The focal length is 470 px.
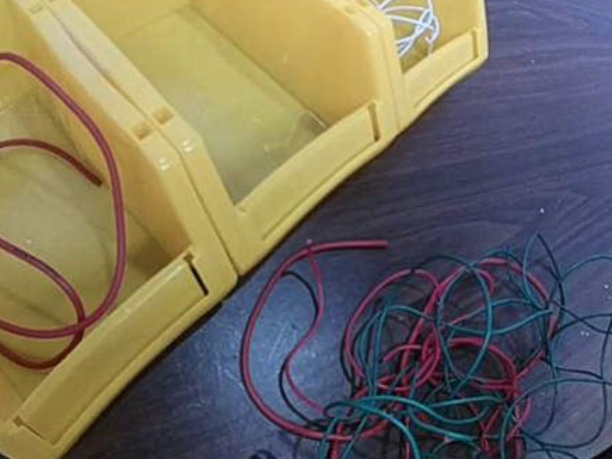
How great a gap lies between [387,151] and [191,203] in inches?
6.00

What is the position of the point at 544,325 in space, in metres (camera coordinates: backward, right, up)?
(-0.260, 0.145, -0.060)

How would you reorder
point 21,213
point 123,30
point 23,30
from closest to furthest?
point 23,30, point 21,213, point 123,30

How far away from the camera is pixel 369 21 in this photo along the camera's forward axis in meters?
0.214

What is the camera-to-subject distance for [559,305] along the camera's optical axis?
0.889 ft

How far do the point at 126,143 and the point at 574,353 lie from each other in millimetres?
278

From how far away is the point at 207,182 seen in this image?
17.1 centimetres

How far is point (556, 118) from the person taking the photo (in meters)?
0.348

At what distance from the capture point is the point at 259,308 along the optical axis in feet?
0.743

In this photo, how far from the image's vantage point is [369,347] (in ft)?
0.760

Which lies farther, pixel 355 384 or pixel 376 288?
pixel 376 288

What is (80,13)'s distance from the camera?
0.574 ft

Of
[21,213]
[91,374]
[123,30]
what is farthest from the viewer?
[123,30]

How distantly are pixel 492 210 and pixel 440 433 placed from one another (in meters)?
0.148

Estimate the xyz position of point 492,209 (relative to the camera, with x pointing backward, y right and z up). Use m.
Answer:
(-0.288, 0.120, 0.013)

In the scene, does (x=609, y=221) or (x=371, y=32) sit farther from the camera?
(x=609, y=221)

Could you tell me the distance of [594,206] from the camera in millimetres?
318

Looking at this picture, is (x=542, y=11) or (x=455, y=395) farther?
(x=542, y=11)

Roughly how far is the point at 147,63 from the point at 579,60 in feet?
1.322

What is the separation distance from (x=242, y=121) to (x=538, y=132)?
230mm

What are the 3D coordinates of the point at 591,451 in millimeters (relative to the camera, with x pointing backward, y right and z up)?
(-233, 174, -141)

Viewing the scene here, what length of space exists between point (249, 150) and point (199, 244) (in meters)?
0.094

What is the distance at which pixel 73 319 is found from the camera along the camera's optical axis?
0.657 feet
